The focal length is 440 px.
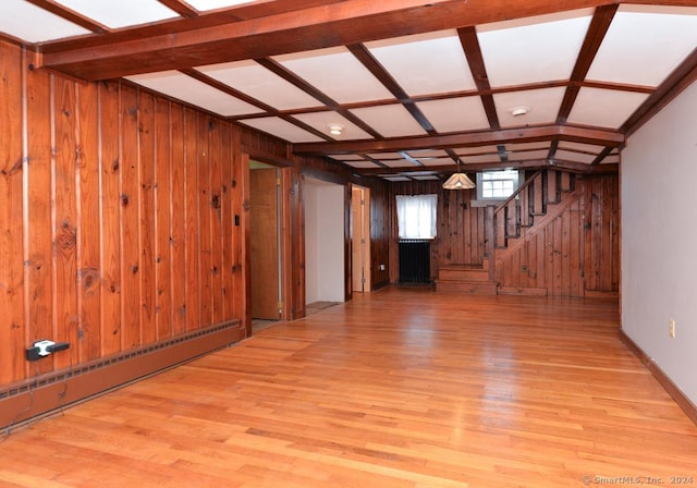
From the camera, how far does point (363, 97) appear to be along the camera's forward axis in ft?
12.0

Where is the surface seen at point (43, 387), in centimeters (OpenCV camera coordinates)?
(-192, 90, 278)

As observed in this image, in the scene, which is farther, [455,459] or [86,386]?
[86,386]

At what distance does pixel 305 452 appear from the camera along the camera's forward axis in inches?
92.4

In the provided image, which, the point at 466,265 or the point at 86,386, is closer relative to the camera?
the point at 86,386

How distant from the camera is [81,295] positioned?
305cm

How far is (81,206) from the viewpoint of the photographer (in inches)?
120

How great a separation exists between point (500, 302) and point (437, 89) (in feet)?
15.9

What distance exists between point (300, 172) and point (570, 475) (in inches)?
185

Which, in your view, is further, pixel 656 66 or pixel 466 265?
pixel 466 265

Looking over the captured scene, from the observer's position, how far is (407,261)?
32.4 ft

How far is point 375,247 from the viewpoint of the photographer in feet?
29.7

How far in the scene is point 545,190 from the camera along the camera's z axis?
8242 millimetres

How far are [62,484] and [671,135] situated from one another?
430cm

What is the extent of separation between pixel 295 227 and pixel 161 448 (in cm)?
375

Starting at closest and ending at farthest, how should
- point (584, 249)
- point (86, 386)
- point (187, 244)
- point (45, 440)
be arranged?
1. point (45, 440)
2. point (86, 386)
3. point (187, 244)
4. point (584, 249)

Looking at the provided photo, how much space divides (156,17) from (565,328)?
17.1ft

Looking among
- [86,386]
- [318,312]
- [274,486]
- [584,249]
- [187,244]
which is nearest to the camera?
[274,486]

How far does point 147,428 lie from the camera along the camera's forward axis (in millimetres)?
2631

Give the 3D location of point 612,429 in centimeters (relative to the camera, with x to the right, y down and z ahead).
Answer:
(154, 108, 258)

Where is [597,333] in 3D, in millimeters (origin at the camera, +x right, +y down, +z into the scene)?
(2842, 1026, 5051)

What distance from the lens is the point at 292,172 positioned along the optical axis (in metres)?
5.76

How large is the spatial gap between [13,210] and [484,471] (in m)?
3.00
